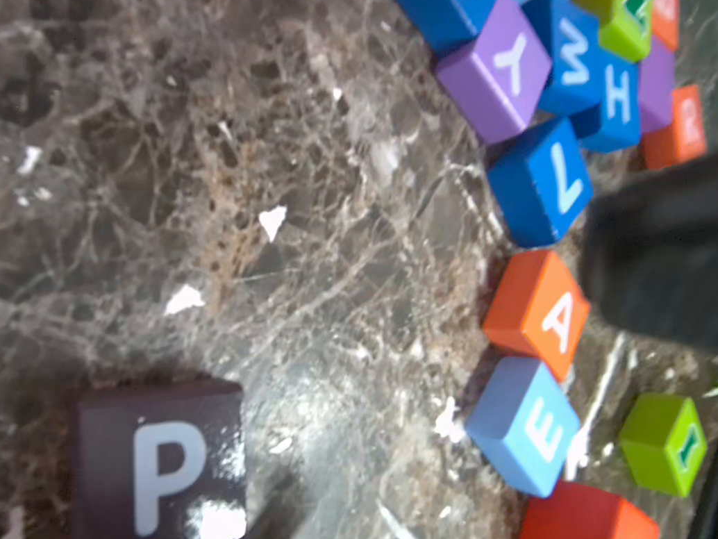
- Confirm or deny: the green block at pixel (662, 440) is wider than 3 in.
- No
